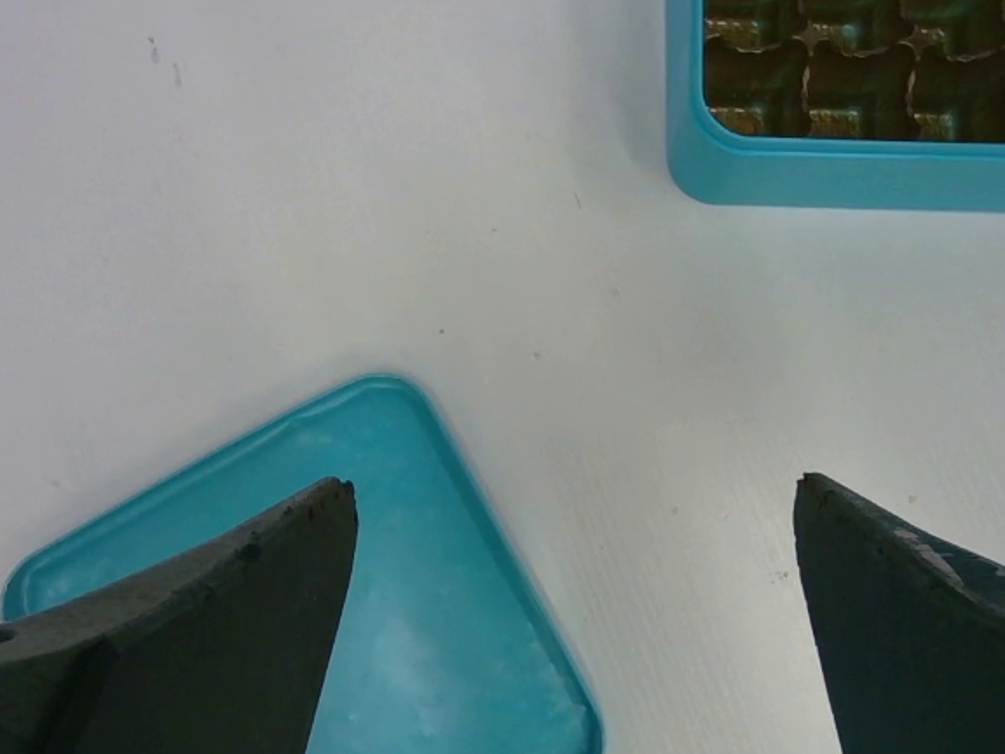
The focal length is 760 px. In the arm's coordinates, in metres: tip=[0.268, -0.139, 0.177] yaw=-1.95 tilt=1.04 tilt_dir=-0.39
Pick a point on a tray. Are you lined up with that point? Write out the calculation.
Tray: at (454, 719)
Where the gripper would land, going straight down: (568, 503)
Gap right in the picture ≈ -0.046 m
Gap up in the picture ≈ -0.085 m
Picture right, in the arm's axes = (cos(yaw), sin(yaw)) = (cos(-1.95), sin(-1.95)) = (-0.370, -0.929)
Picture up, in the arm's axes = (-sin(yaw), cos(yaw)) = (0.929, -0.370)
Move = gap right * picture right + gap up * picture up = -0.046 * (-0.370, -0.929) + (-0.085) * (0.929, -0.370) = (-0.062, 0.074) m
Target = tip + move = (0.268, -0.139) + (-0.062, 0.074) = (0.206, -0.065) m
Distance to move = sqrt((-0.062)^2 + 0.074^2) = 0.097 m
Lined up (within 0.02 m)? 0.097 >= 0.02, so no
